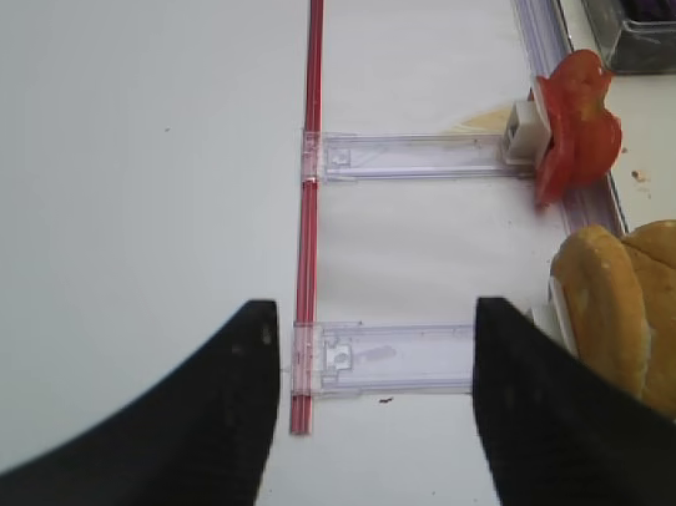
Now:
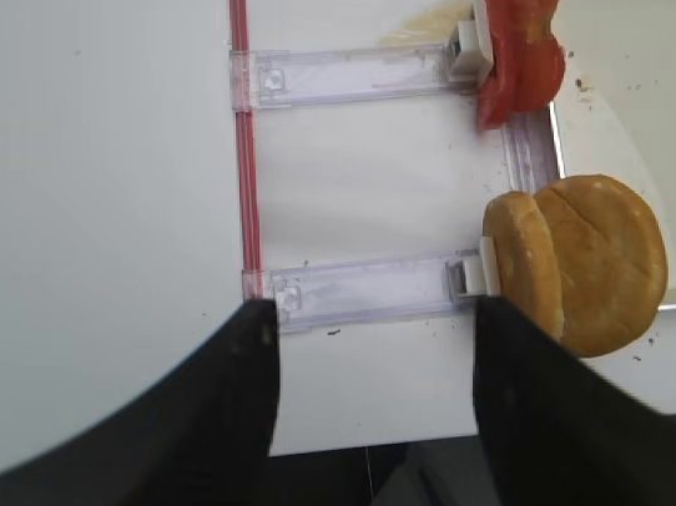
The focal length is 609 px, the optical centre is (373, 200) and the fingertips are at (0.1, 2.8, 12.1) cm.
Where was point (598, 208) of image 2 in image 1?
[671, 245]
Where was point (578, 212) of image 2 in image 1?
[651, 255]
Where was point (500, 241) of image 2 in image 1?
[570, 281]
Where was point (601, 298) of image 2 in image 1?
out of view
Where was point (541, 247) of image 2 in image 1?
[618, 258]
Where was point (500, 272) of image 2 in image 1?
[572, 316]
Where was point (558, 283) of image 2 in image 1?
[640, 293]
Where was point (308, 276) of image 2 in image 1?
[361, 335]
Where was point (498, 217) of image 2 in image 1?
[566, 256]
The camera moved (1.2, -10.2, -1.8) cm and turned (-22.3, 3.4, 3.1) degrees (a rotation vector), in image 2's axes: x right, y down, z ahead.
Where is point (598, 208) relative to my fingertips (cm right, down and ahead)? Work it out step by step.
Same point in image 1: (671, 245)
Lens distortion: small
Without the rotation = (671, 245) rotated by (22.3, -3.4, -3.1) degrees = (637, -13)
Shift in y = -13 − 208 = -221 px
Pixels from centre = -13 − 200 = -213 px
Depth = (focal length × move down − pixels from centre × move ahead) / shift = (609 × (-10.2) − (-213) × (-1.8)) / (-221) = (-6211.8 − 383.4) / (-221) = -6595.2 / (-221) = 29.8 cm
Right of the camera = (x − centre x) × depth / focal length = (598 − 373) × 29.8 / 609 = 11.0 cm
Down from the camera = (y − centre y) × depth / focal length = (208 − 200) × 29.8 / 609 = 0.4 cm
From the fingertips = (right, down, depth) − fingertips = (11.0, 0.4, 29.8) − (0.1, 2.8, 12.1) = (10.9, -2.4, 17.7) cm
If I closed now, would that point be between the fingertips? no
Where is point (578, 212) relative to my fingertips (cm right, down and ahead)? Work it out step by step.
Same point in image 1: (651, 255)
Lens distortion: small
Without the rotation = (651, 255) rotated by (22.3, -3.4, -3.1) degrees = (616, -1)
Shift in y = -1 − 212 = -213 px
Pixels from centre = -1 − 200 = -201 px
Depth = (focal length × move down − pixels from centre × move ahead) / shift = (609 × (-10.2) − (-201) × (-1.8)) / (-213) = (-6211.8 − 361.8) / (-213) = -6573.6 / (-213) = 30.9 cm
Right of the camera = (x − centre x) × depth / focal length = (578 − 373) × 30.9 / 609 = 10.4 cm
Down from the camera = (y − centre y) × depth / focal length = (212 − 200) × 30.9 / 609 = 0.6 cm
From the fingertips = (right, down, depth) − fingertips = (10.4, 0.6, 30.9) − (0.1, 2.8, 12.1) = (10.3, -2.2, 18.8) cm
If I closed now, would that point be between the fingertips? no
